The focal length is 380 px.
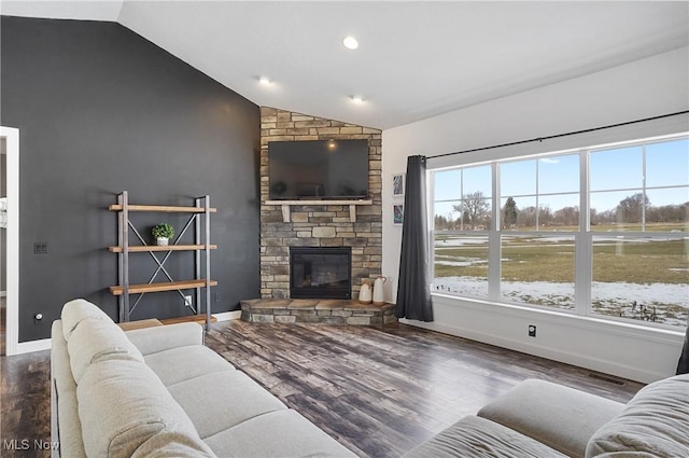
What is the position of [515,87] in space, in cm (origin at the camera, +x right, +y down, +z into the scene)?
(165, -136, 368)

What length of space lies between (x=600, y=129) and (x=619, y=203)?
2.17 ft

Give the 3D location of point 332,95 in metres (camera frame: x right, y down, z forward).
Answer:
(-0.15, -1.59, 4.53)

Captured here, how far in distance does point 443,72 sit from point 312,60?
4.31ft

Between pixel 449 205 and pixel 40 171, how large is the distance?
4435mm

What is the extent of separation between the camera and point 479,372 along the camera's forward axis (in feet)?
10.6

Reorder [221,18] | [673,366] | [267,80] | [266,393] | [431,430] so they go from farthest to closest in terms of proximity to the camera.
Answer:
[267,80], [221,18], [673,366], [431,430], [266,393]

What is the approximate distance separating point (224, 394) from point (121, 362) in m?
0.61

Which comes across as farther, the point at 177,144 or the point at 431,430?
the point at 177,144

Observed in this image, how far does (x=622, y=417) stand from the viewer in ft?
3.49

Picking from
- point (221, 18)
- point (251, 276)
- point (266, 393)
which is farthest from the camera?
point (251, 276)

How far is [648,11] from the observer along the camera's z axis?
8.19 ft

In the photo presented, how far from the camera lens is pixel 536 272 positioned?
3.88 m

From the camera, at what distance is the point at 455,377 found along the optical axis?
3.13 m

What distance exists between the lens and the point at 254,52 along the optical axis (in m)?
4.05

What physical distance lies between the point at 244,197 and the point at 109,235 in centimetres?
171

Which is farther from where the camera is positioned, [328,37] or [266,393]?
[328,37]

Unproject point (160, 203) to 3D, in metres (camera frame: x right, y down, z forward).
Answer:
(-2.22, -0.31, 4.60)

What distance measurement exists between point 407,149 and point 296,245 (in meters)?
2.00

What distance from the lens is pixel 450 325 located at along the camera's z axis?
4.43m

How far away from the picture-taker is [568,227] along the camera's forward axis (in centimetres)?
363

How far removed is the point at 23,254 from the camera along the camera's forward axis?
12.3 ft
